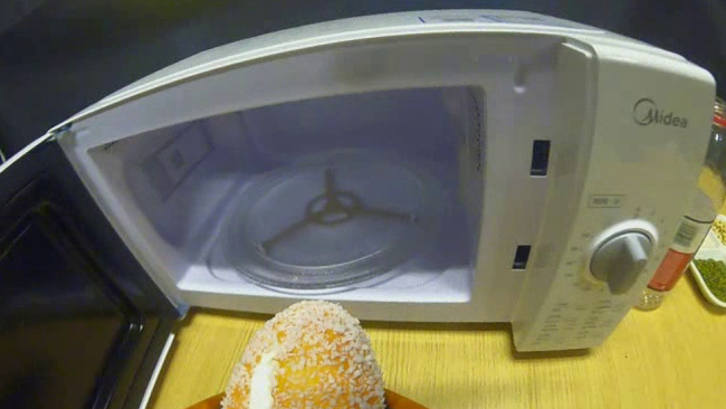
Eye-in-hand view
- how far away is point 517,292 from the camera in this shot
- Approximately 0.229 meters
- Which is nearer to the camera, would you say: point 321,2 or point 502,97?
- Point 502,97
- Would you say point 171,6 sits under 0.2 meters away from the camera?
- Nope
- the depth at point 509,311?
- Approximately 0.242 meters
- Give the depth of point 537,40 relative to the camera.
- Approximately 0.126 meters
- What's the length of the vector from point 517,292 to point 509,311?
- Approximately 0.024 meters
